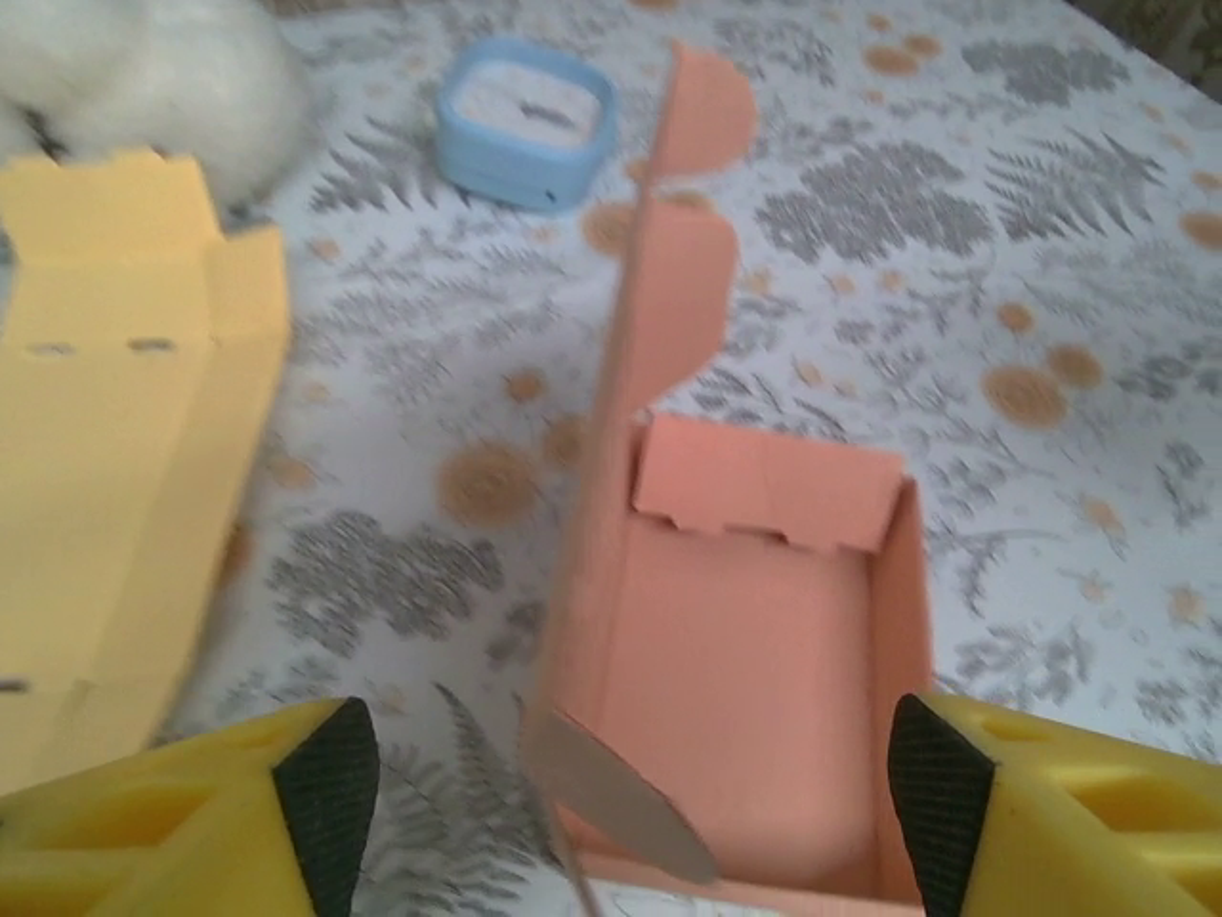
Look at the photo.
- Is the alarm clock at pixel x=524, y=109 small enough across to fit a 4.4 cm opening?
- no
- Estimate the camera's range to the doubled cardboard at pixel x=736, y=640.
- Close to 27.7 cm.
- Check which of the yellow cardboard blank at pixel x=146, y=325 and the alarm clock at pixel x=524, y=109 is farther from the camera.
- Probably the alarm clock.
